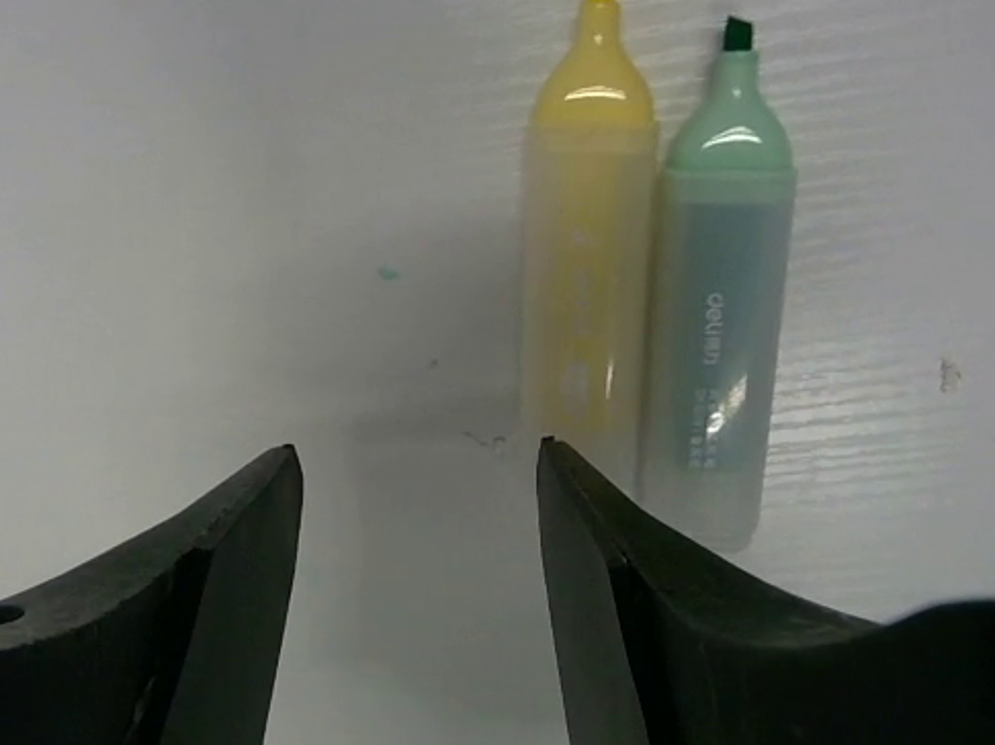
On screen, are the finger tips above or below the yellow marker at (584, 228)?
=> below
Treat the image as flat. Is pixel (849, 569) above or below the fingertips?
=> below
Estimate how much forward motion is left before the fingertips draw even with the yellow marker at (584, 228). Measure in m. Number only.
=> 0.039
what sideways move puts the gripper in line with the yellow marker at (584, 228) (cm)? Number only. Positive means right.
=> +3.2
